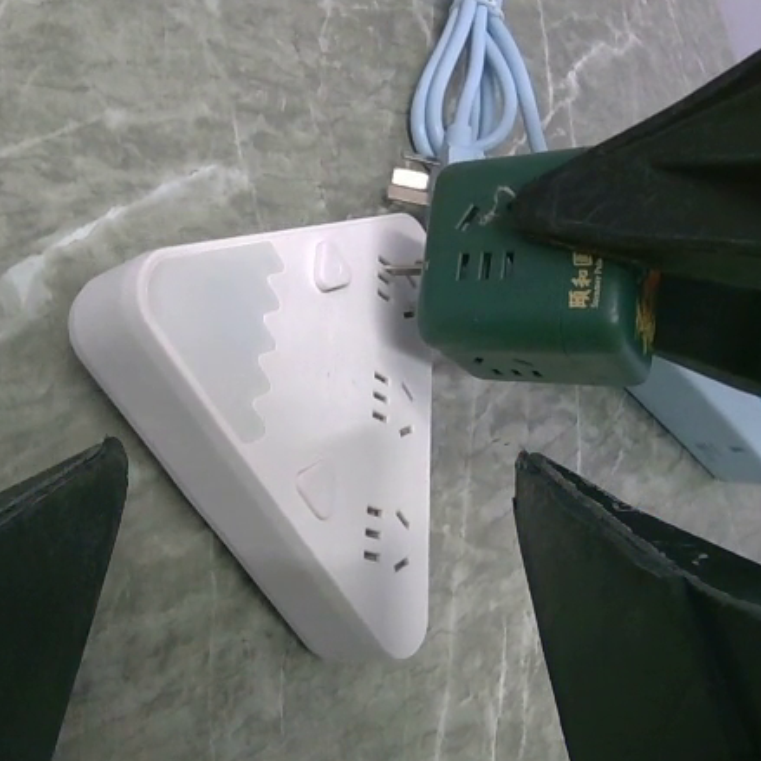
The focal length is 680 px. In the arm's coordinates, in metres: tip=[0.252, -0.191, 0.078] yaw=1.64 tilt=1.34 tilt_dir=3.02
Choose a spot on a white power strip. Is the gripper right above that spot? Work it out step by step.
White power strip: pixel (264, 359)
Where the gripper would land: (257, 483)
Gap right in the picture ≈ -0.003 m
Gap up in the picture ≈ 0.031 m
Picture right, in the arm's axes = (cos(yaw), sin(yaw)) = (cos(1.64), sin(1.64)) = (-0.069, 0.998)
Picture up, in the arm's axes = (-sin(yaw), cos(yaw)) = (-0.998, -0.069)
Move = gap right × picture right + gap up × picture up = -0.003 × (-0.069, 0.998) + 0.031 × (-0.998, -0.069) = (-0.031, -0.005) m
Goal = tip + move = (0.252, -0.191) + (-0.031, -0.005) = (0.221, -0.196) m
Length of the move = √((-0.031)² + (-0.005)²) = 0.031 m
Lined up (within 0.02 m)? 0.031 ≥ 0.02, so no
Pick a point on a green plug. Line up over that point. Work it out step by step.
Green plug: pixel (513, 307)
Where the gripper would land: (257, 483)
Gap right in the picture ≈ 0.045 m
Gap up in the picture ≈ 0.045 m
Picture right, in the arm's axes = (cos(yaw), sin(yaw)) = (cos(1.64), sin(1.64)) = (-0.069, 0.998)
Picture up, in the arm's axes = (-sin(yaw), cos(yaw)) = (-0.998, -0.069)
Move = gap right × picture right + gap up × picture up = 0.045 × (-0.069, 0.998) + 0.045 × (-0.998, -0.069) = (-0.048, 0.042) m
Goal = tip + move = (0.252, -0.191) + (-0.048, 0.042) = (0.204, -0.149) m
Length of the move = √((-0.048)² + 0.042²) = 0.064 m
Already lined up (within 0.02 m)? 0.064 ≥ 0.02, so no
